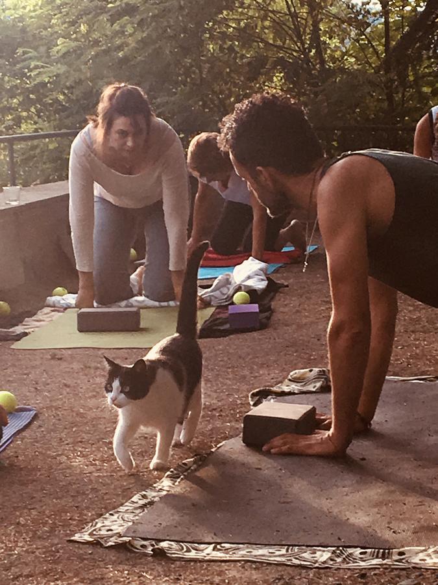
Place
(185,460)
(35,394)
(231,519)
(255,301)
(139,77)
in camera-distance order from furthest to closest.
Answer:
(139,77)
(255,301)
(35,394)
(185,460)
(231,519)

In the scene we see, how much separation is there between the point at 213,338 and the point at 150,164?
1.10 meters

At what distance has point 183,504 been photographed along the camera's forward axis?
2.62 meters

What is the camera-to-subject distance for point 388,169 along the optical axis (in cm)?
265

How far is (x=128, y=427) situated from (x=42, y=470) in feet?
1.21

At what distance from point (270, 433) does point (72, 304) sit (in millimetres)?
3101

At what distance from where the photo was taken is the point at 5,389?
4074 mm

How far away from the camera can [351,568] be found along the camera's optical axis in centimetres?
220

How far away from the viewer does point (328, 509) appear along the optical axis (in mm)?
2559

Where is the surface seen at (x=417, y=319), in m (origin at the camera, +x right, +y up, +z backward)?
(1.14, -0.16, -5.20)

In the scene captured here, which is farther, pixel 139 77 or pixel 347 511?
pixel 139 77

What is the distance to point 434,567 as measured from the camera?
84.4 inches

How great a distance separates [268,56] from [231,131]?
26.4 ft

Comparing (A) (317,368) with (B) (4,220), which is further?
(B) (4,220)

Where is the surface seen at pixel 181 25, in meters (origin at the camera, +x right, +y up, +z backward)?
(-0.40, 2.86, -9.69)

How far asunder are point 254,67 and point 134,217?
202 inches

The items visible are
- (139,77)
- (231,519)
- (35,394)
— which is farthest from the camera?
(139,77)

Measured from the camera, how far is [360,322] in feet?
8.74

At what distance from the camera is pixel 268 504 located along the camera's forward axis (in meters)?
2.61

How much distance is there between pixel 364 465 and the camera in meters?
2.87

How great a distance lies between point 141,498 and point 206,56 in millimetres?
8413

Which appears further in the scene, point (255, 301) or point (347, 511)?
point (255, 301)

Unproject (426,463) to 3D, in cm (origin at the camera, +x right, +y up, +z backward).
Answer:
(67, -55, -289)
